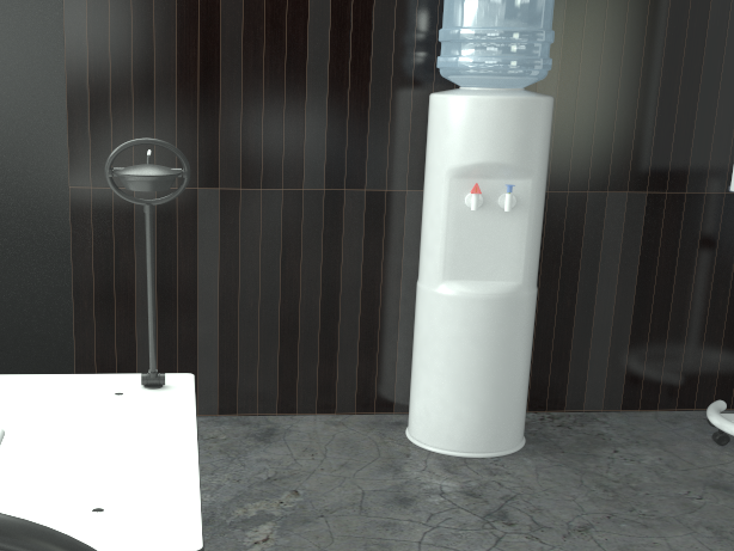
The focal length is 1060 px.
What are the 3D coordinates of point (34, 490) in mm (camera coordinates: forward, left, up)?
(1658, 535, -346)

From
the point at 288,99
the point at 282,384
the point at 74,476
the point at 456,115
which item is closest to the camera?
the point at 74,476

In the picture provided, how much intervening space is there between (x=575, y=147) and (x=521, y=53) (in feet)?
2.20

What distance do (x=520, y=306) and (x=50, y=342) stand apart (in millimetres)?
1720

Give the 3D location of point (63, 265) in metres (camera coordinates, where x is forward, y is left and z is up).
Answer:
(3.82, 1.11, 0.04)

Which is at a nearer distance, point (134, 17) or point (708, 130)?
point (134, 17)

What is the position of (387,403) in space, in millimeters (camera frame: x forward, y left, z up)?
(4157, -81, -501)

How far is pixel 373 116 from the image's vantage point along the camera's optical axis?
3.88m

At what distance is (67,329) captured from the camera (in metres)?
3.88

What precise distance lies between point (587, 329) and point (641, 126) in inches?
31.3

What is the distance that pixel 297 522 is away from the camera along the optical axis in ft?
10.3

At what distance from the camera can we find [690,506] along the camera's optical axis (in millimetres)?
3417

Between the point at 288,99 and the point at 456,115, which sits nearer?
the point at 456,115

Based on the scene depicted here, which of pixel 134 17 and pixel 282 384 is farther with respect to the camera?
pixel 282 384

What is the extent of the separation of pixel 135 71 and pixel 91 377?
67.9 inches

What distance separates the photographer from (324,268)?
13.0ft

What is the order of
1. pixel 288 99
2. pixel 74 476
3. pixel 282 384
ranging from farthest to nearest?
pixel 282 384 > pixel 288 99 > pixel 74 476

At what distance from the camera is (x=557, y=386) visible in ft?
14.0

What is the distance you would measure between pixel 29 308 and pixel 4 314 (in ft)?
0.31

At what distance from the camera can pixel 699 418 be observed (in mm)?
4289

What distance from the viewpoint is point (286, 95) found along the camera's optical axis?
12.5 feet

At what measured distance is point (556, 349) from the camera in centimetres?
422

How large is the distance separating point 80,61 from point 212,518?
166 centimetres
